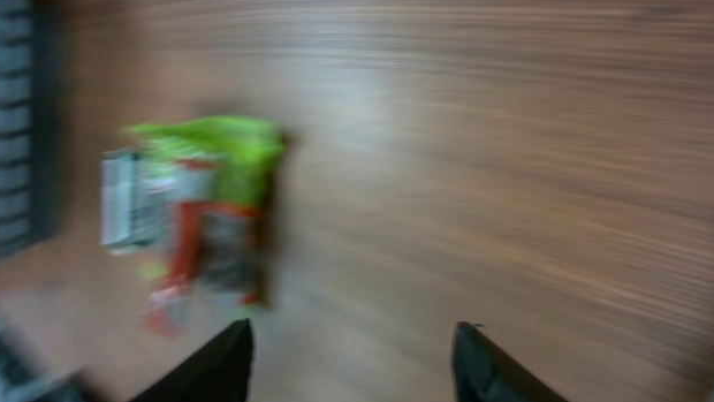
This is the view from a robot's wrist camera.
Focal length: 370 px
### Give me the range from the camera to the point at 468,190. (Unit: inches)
roughly 8.7 in

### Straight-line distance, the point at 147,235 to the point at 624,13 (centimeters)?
roughly 41.2 cm

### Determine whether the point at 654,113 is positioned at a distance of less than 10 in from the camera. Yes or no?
yes

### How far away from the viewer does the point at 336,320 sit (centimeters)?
roughly 27.9 cm

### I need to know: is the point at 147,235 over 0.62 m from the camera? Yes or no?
no

